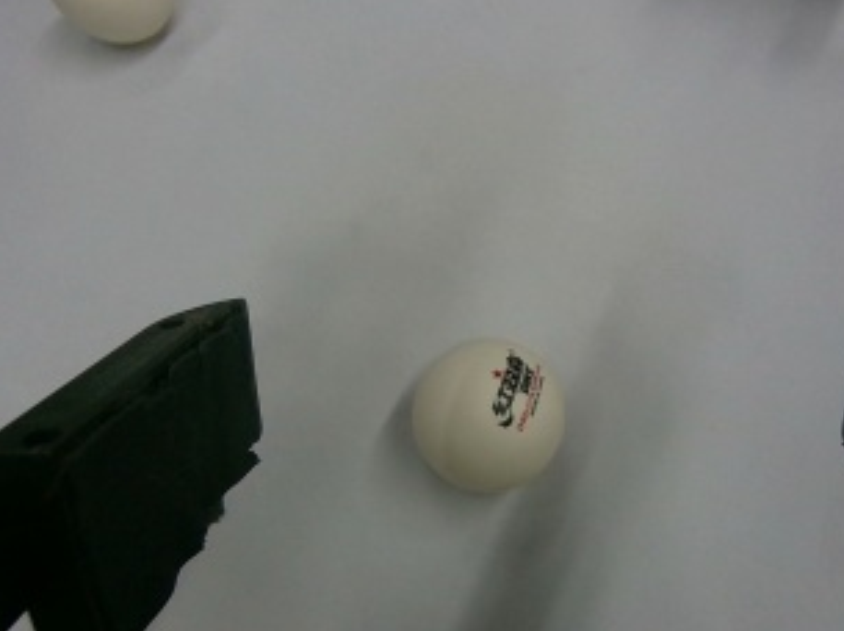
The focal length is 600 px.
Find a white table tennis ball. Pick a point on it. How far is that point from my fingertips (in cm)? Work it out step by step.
Where the fingertips would meet: pixel (546, 341), depth ≈ 11.4 cm
White table tennis ball: pixel (488, 402), depth ≈ 14.3 cm
Ahead = object depth - fingertip depth = 14.3 - 11.4 = 2.9 cm
Right of the fingertips ≈ -1.1 cm
Down from the fingertips ≈ 1.6 cm
Distance = sqrt(ahead^2 + right^2 + down^2) = sqrt(2.9^2 + (-1.1)^2 + 1.6^2) = 3.5 cm
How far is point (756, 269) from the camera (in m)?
0.203
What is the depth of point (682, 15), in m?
0.246
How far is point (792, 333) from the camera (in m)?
0.194
